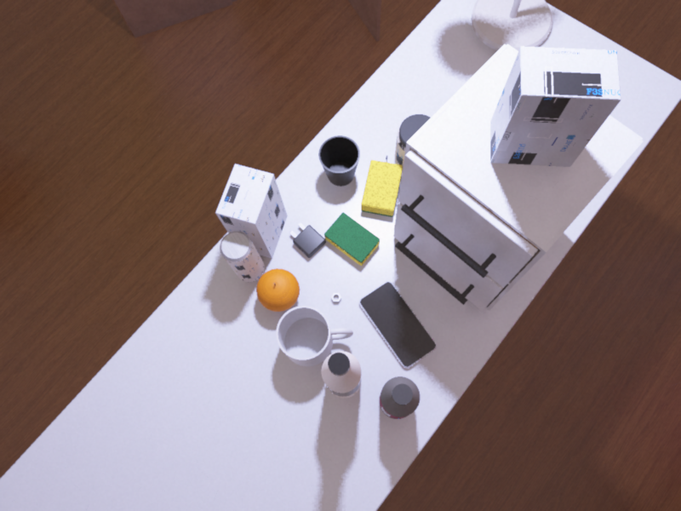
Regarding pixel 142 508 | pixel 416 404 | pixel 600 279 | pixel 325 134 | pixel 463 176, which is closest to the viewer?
pixel 463 176

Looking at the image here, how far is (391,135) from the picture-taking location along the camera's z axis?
1.131m

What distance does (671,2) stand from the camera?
2.286 meters

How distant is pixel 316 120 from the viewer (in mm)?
2180

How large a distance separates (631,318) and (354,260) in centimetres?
129.2

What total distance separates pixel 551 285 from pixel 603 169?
129.2cm

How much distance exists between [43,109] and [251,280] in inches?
66.29

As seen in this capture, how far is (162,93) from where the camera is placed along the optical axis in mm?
2243

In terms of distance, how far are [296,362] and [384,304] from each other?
0.610 ft

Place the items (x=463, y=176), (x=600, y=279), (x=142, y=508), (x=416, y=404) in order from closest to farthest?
(x=463, y=176) → (x=416, y=404) → (x=142, y=508) → (x=600, y=279)

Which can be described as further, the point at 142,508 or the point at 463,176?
the point at 142,508

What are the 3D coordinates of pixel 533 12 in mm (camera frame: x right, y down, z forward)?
(401, -506, 1188)

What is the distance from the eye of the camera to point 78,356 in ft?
6.342

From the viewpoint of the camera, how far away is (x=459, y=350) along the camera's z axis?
3.271 ft

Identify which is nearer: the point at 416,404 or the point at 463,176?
the point at 463,176

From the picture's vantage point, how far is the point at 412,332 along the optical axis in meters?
1.001

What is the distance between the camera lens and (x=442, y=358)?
0.993 metres

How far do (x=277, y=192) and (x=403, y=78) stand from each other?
0.404m

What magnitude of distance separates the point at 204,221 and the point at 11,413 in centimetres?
89.6

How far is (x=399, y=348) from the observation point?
3.259 ft

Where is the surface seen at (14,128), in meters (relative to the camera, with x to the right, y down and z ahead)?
(-1.268, -0.494, 2.218)

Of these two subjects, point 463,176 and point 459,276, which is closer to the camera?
point 463,176

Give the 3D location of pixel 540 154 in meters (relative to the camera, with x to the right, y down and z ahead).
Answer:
(0.248, -0.125, 0.710)
